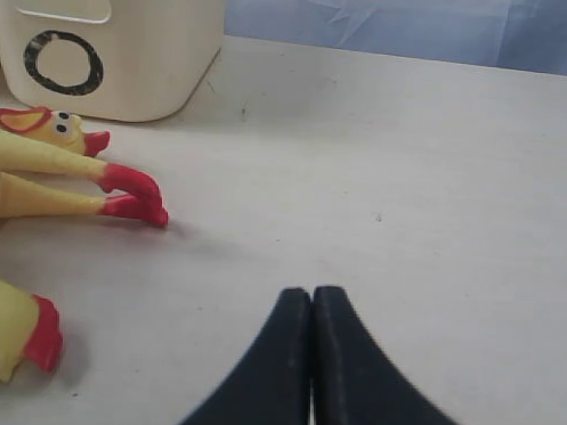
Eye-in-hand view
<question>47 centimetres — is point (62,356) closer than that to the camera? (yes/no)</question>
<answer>yes</answer>
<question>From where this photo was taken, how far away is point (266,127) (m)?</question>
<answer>0.509</answer>
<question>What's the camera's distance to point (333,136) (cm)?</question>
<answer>50.5</answer>
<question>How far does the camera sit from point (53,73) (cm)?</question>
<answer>46.6</answer>
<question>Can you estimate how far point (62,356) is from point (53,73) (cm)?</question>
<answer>25.5</answer>
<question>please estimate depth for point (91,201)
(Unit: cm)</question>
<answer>39.2</answer>
